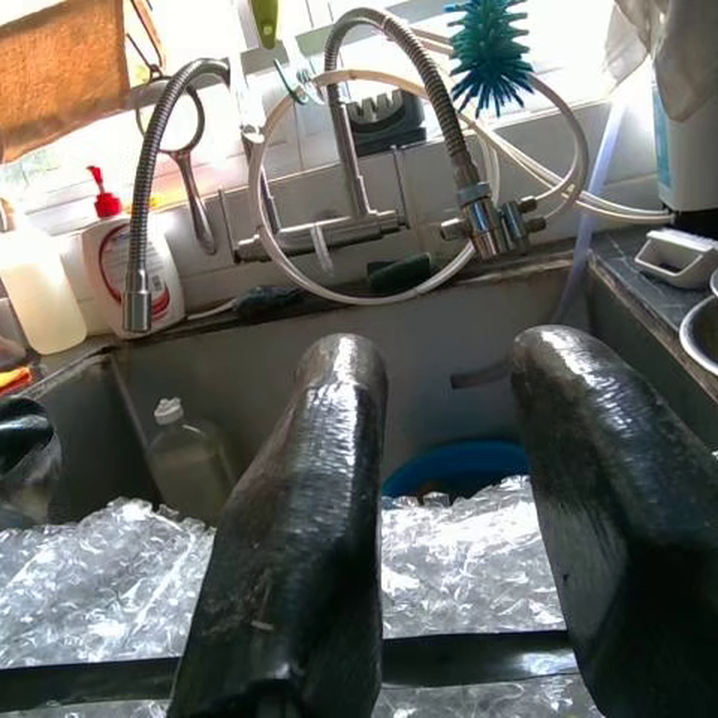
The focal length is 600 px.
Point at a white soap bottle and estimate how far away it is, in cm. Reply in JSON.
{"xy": [26, 261], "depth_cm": 68.2}
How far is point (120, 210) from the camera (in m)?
0.652
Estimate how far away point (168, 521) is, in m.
0.209
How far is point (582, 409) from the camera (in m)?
0.071
